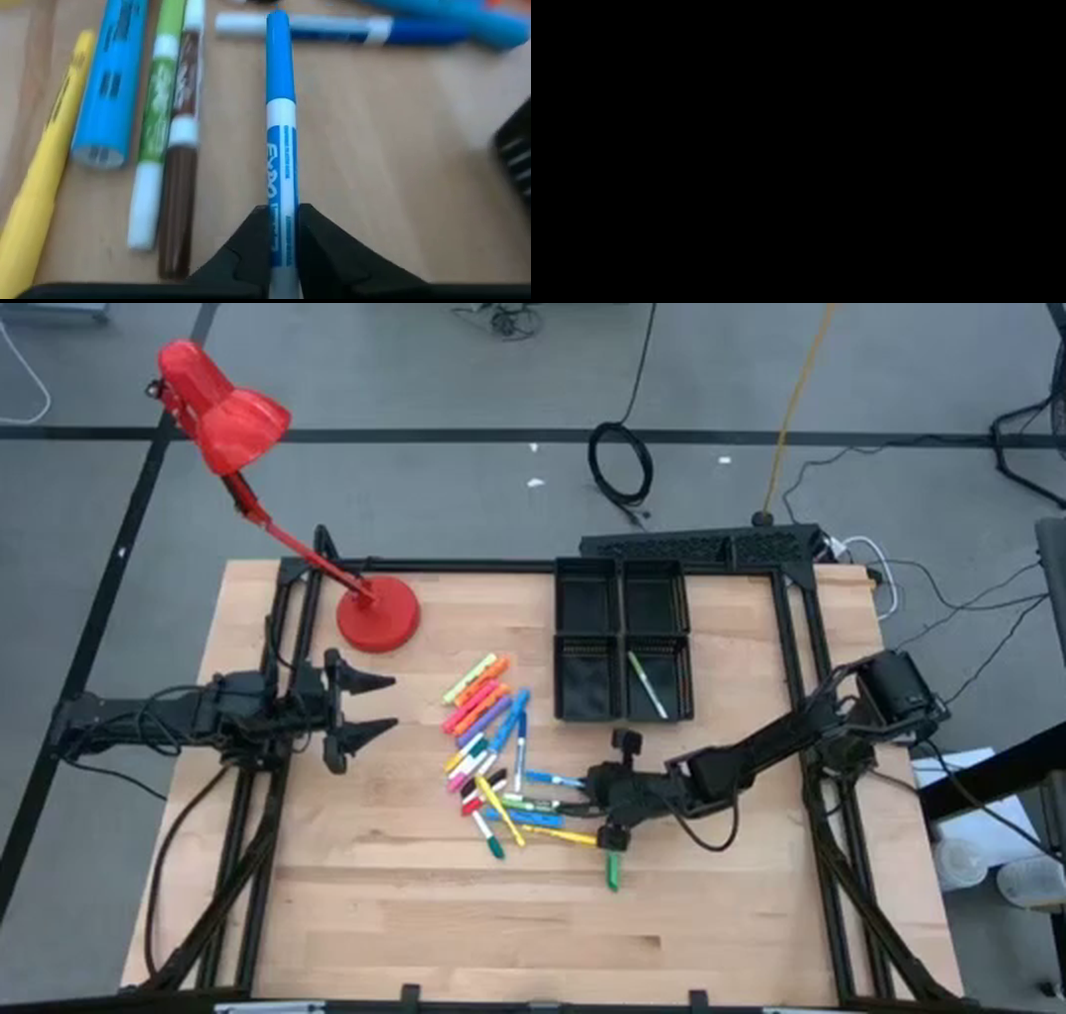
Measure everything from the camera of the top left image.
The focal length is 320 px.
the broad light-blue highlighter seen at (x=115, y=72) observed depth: 11.6 cm
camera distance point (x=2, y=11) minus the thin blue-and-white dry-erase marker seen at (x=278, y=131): 3.6 cm
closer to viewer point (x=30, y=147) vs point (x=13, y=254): point (x=13, y=254)
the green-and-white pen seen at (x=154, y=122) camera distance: 11.7 cm
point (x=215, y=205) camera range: 11.7 cm
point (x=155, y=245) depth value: 10.3 cm
